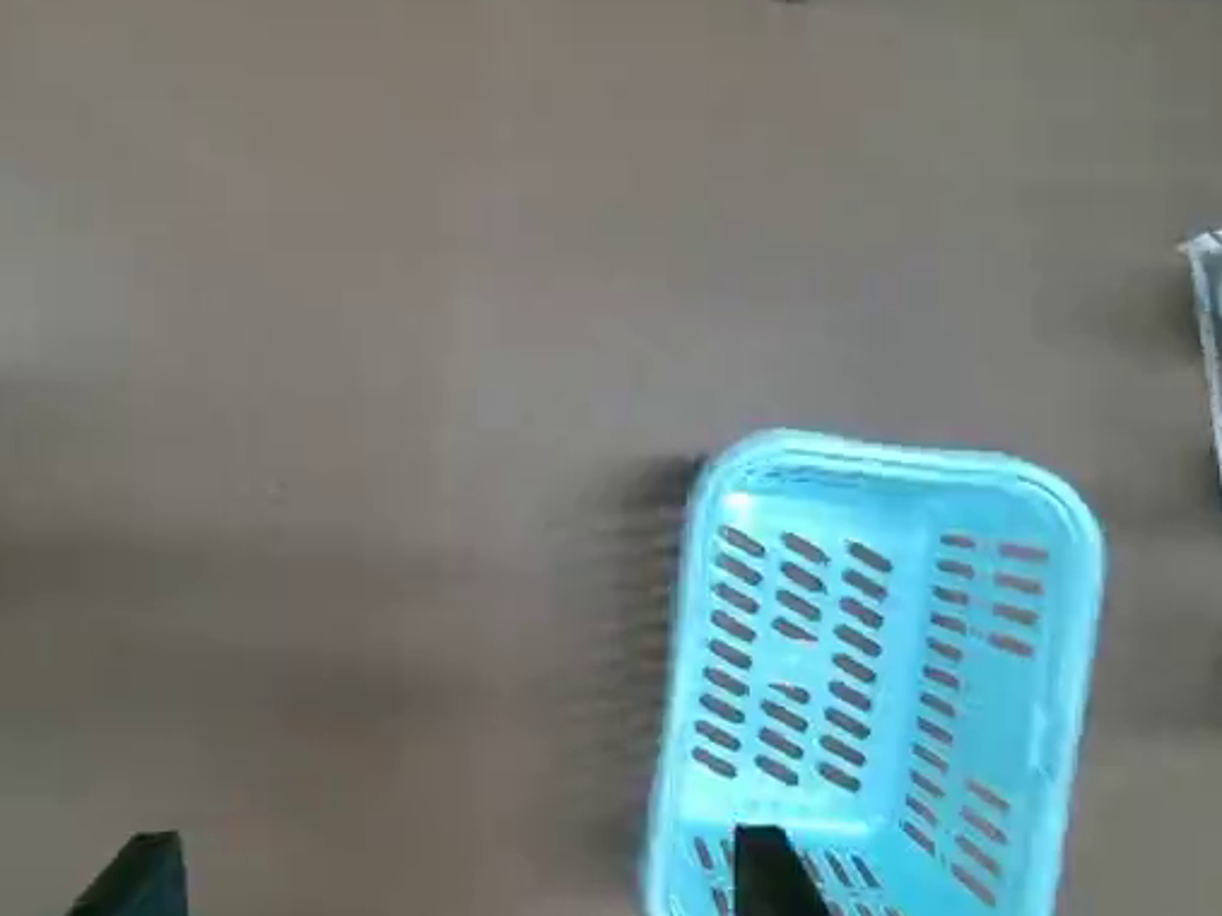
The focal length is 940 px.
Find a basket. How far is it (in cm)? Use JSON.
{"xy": [864, 695], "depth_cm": 60.6}
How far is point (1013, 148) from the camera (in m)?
0.595
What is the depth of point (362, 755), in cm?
61.5
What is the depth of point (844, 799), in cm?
61.0
